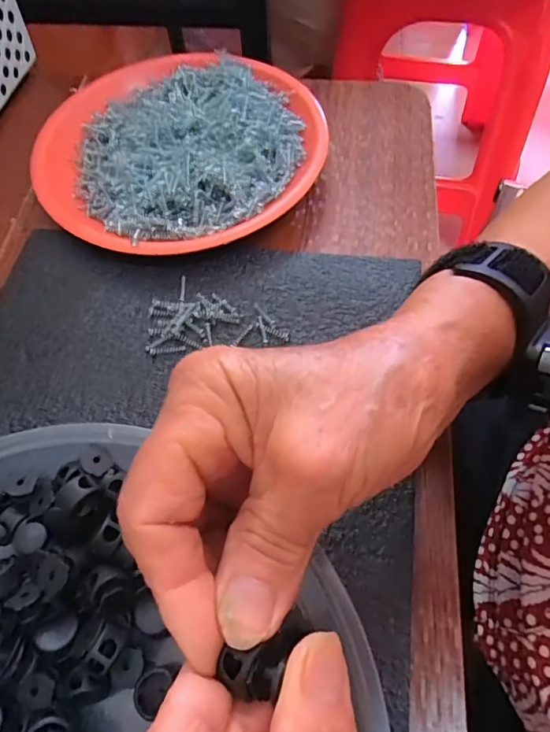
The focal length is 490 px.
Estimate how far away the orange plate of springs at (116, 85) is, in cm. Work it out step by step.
Endpoints: (30, 155), (327, 153)
Real span ~ 20.2 cm
Apparent span = sqrt((327 - 30)**2 + (155 - 153)**2) = 297 px
Distance = focal length * real span / apparent span = 490 * 20.2 / 297 = 33.3 cm
